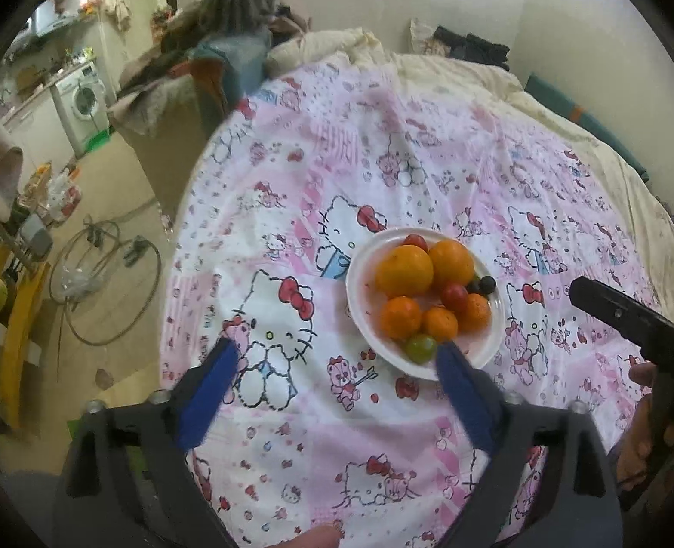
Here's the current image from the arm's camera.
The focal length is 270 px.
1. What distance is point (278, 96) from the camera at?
15.7 inches
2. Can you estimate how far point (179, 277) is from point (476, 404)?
13.5 inches
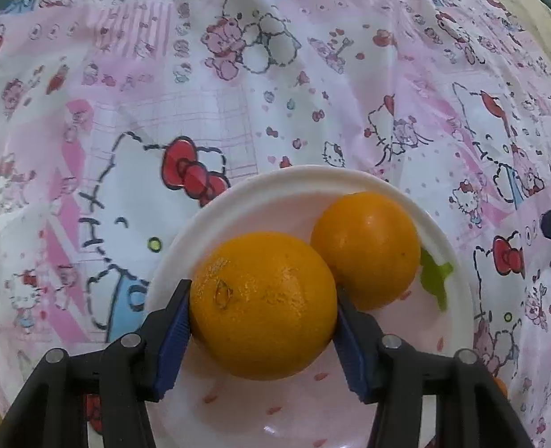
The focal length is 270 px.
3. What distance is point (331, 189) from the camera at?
6.3 inches
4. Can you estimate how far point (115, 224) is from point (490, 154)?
12.0 inches
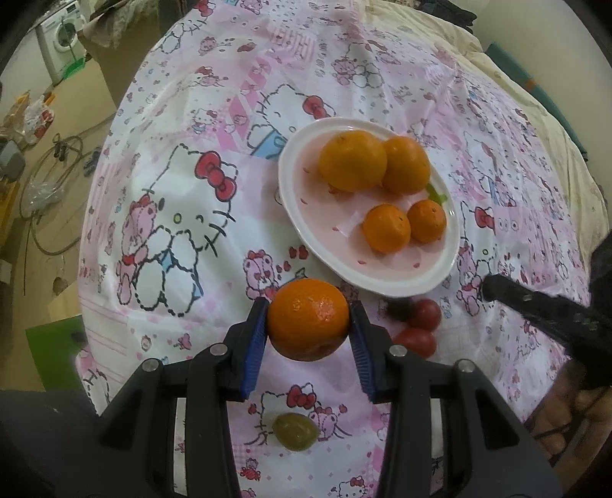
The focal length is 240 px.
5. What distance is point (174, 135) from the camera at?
6.9 inches
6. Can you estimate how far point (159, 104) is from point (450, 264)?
14.7 inches
